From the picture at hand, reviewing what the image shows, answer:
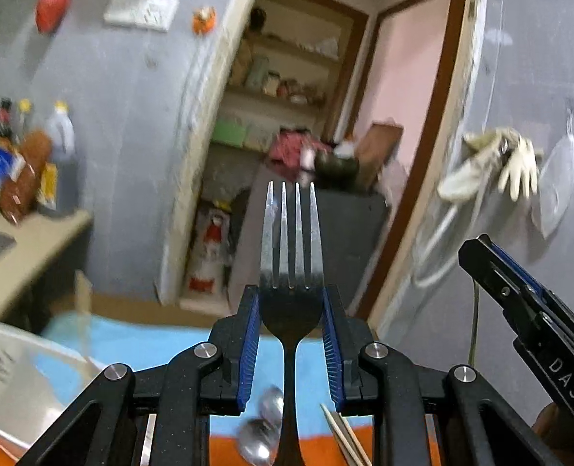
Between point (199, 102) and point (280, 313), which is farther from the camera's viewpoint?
point (199, 102)

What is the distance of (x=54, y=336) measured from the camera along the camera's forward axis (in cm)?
26.2

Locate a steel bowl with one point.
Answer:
(5, 371)

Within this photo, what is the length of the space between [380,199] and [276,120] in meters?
1.060

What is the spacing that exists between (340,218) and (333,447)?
1.034 meters

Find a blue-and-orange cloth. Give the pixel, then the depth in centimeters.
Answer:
(170, 342), 33.2 centimeters

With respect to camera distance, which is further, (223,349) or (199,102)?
(199,102)

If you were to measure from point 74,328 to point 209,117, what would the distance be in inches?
21.68

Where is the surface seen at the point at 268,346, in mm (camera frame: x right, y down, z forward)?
(-25, 155, 386)

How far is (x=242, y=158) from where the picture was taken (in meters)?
1.935

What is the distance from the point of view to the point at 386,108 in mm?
1480

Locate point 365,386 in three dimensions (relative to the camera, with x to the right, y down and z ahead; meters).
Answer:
(0.021, 0.041, 0.071)

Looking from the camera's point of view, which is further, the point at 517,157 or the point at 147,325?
the point at 517,157

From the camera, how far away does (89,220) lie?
2.019 ft

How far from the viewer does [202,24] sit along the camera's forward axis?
52.9cm

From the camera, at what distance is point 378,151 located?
1.385 meters

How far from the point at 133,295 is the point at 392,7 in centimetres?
209.4

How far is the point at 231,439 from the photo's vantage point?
0.251 m

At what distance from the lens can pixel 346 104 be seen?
6.175ft
